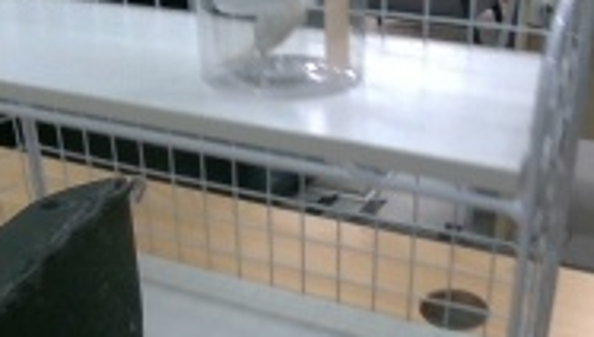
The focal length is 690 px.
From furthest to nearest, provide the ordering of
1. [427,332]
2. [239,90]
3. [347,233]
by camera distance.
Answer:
1. [347,233]
2. [427,332]
3. [239,90]

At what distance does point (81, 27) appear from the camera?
16.09 inches

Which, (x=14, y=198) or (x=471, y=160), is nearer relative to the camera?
(x=471, y=160)

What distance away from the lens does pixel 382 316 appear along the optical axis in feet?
1.528

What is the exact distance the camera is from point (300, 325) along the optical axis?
0.464 metres

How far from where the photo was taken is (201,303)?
495 mm

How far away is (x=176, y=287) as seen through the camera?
516mm

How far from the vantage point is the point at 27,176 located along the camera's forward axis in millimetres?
713

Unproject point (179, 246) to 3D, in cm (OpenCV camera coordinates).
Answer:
(-9.0, 6.2, 56.3)

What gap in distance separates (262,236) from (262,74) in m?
0.323

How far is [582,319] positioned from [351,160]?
0.298 m

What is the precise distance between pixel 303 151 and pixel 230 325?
0.249 m

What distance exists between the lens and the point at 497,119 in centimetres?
25.6

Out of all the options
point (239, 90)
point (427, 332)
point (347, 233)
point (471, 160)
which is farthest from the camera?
point (347, 233)

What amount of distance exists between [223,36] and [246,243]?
31.9cm

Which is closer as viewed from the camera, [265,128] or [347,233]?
[265,128]

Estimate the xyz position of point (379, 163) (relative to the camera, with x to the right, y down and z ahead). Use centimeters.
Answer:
(2.9, -0.2, 23.7)

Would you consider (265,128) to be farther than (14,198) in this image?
No

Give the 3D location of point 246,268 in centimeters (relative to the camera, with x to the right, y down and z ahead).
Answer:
(-3.7, 7.7, 53.9)

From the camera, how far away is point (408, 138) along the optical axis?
241mm

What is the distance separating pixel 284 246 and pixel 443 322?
0.519 ft

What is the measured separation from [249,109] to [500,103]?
3.97 inches

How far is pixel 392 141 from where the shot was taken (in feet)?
0.784
